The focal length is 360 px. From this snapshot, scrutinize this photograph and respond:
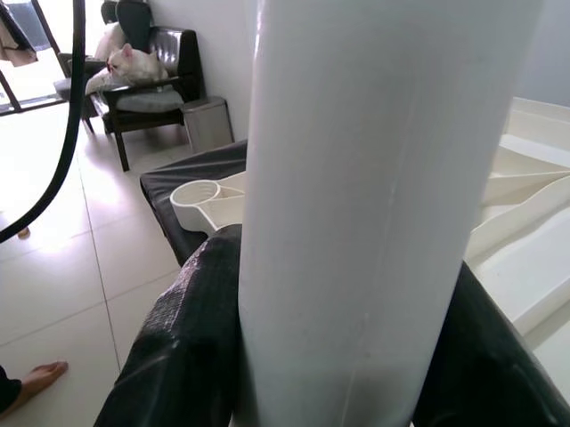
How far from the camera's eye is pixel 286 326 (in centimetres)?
5.5

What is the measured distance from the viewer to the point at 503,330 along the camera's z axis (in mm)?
57

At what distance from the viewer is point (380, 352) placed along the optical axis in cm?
5.5

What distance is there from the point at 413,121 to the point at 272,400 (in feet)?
0.163

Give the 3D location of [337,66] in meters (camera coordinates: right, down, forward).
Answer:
(0.008, -0.021, 0.054)

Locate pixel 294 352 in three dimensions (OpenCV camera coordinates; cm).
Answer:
(0.1, 2.2, 5.5)

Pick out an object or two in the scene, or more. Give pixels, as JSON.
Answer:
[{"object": "corner socket", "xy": [200, 199]}]

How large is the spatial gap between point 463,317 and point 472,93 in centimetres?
3.6

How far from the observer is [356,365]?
55 mm

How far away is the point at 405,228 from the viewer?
0.057 meters

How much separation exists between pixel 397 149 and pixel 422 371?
0.036 metres

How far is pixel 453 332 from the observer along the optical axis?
2.28 inches

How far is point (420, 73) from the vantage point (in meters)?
0.053

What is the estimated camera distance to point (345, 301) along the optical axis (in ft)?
0.175

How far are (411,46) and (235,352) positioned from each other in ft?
0.178
